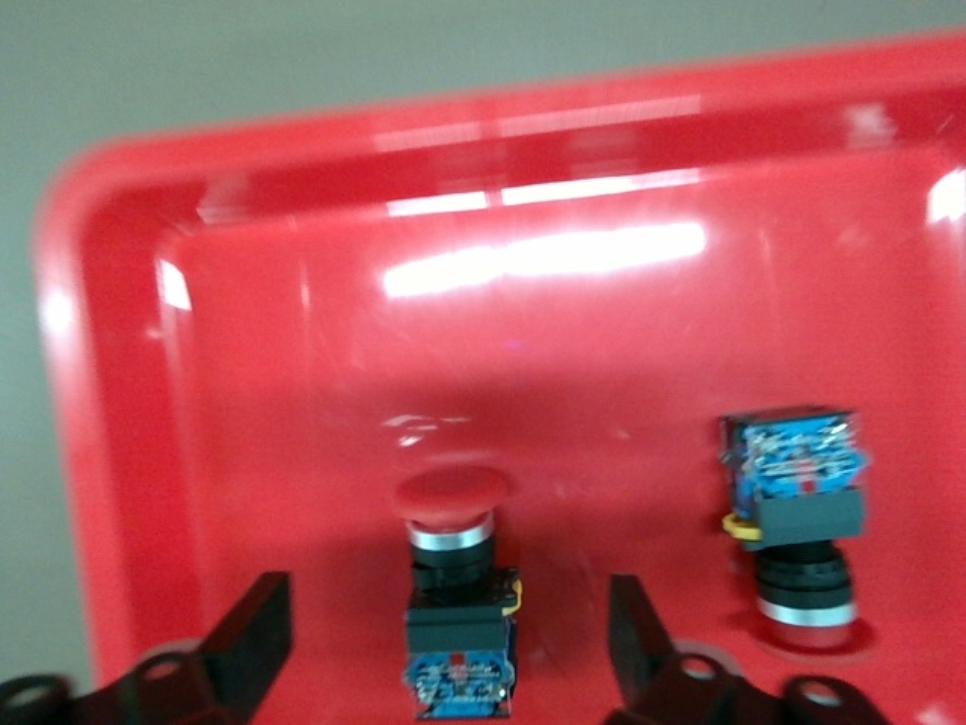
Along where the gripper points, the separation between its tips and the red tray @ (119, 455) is 3.7 centimeters.
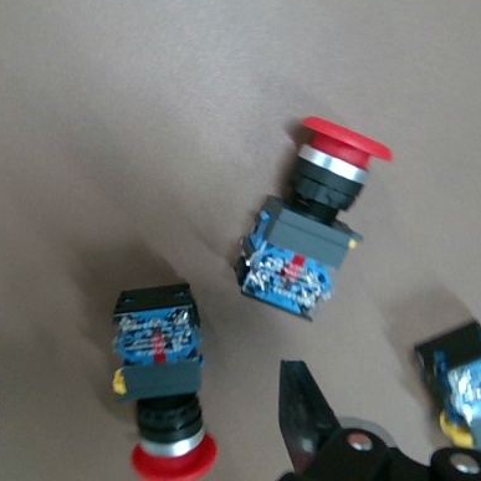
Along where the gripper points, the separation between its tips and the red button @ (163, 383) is 3.4 centimeters.
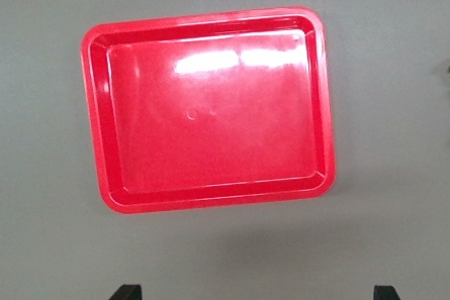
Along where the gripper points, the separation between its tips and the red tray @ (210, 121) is 41.1 centimeters.
